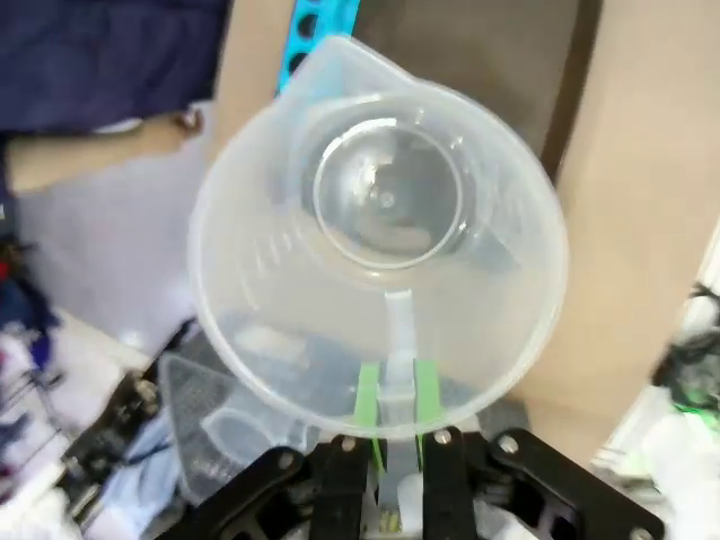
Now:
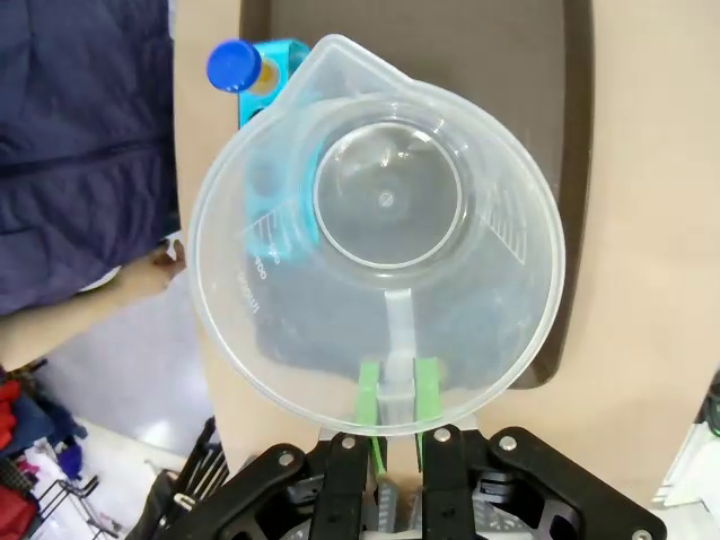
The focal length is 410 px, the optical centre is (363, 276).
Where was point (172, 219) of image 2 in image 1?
[204, 86]
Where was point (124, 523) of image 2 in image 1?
[83, 423]
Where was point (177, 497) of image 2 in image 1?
[141, 386]
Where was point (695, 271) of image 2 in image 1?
[671, 208]
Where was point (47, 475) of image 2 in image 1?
[19, 363]
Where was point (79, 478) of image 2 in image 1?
[48, 371]
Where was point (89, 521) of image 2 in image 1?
[50, 418]
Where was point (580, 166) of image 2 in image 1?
[574, 79]
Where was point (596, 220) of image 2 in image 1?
[583, 134]
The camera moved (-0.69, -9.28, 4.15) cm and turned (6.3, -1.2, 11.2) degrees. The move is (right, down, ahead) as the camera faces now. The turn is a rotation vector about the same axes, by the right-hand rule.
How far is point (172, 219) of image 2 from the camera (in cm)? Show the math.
Same point in image 1: (204, 86)
Lens distortion: too large to triangulate
Depth by eye ≈ 50.5 cm
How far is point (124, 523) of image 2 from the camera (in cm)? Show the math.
Same point in image 1: (83, 423)
Lens distortion: too large to triangulate
Depth by eye ≈ 242.2 cm
